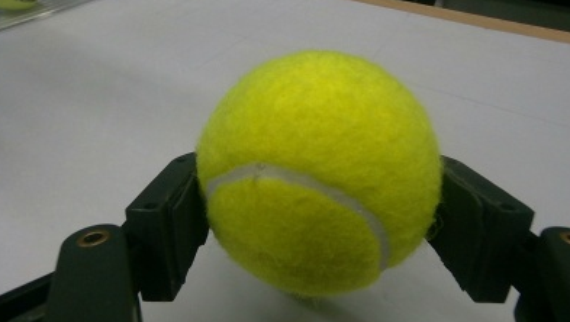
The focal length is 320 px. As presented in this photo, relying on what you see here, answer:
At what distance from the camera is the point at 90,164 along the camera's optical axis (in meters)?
0.184

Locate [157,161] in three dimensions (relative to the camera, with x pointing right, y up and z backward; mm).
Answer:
(-75, 0, -186)

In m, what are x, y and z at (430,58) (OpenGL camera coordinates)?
(0.129, 0.091, -0.280)

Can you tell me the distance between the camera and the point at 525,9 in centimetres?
122.3

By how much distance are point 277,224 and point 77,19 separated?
378mm

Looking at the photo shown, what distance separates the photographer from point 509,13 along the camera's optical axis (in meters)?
1.258

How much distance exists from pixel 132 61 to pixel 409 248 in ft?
0.899

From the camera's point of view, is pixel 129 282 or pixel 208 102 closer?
pixel 129 282

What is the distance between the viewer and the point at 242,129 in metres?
0.063

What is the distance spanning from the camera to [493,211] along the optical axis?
0.066 metres

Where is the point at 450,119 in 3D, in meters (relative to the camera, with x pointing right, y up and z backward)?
(0.115, 0.029, -0.219)

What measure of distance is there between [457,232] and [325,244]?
0.121 ft

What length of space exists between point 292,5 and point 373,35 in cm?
11.2

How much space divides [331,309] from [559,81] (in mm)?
273

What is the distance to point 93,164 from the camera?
0.184 meters

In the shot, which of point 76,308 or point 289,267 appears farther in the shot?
point 289,267

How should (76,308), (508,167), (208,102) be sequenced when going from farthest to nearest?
(208,102) > (508,167) > (76,308)

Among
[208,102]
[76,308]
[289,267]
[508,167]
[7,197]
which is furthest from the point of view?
[208,102]

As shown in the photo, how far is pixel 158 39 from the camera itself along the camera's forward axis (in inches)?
11.75

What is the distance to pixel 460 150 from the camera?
0.198 meters

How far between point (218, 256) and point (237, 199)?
0.089 m

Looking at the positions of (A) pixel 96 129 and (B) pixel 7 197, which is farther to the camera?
(A) pixel 96 129

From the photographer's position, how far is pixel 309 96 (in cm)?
6.1
